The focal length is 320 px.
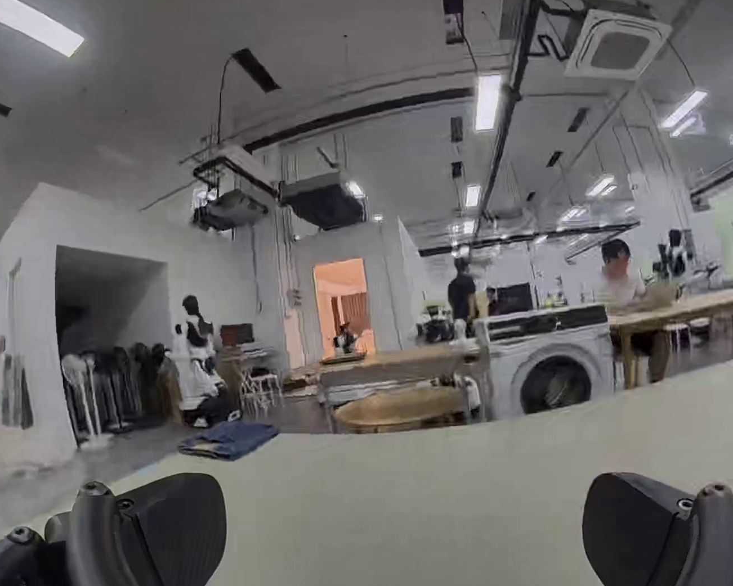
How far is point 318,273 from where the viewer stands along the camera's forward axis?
692.3cm

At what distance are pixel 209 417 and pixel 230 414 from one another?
0.266 meters

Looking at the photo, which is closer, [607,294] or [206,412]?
[607,294]

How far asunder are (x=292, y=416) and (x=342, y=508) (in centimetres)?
340.2

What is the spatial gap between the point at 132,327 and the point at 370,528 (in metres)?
5.675

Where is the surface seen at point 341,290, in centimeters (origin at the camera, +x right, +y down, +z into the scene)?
(-55.9, -6.0, 711.3)

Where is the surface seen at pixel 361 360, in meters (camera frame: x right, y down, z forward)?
(-0.030, 0.349, 1.630)

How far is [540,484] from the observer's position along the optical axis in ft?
1.409

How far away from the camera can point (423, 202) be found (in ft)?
29.269

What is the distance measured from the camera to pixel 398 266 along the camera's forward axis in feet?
21.240

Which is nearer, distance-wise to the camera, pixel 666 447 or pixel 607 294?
pixel 666 447

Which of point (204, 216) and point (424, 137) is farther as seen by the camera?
point (424, 137)

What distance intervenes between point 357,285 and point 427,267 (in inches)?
99.05

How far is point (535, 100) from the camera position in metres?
5.481

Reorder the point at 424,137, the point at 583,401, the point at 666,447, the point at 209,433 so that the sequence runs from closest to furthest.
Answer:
the point at 666,447 < the point at 209,433 < the point at 583,401 < the point at 424,137

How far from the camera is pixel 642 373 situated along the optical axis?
1.926m

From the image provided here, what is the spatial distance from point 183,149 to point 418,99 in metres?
4.650

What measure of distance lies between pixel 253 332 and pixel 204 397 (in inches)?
99.76

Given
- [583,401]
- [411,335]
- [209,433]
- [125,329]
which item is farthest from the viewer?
[125,329]

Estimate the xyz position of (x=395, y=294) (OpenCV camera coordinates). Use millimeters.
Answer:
(580, 37, 6431)

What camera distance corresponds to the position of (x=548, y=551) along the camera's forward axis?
0.262 meters

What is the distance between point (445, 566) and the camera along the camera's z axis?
0.292 m

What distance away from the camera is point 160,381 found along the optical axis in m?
3.886
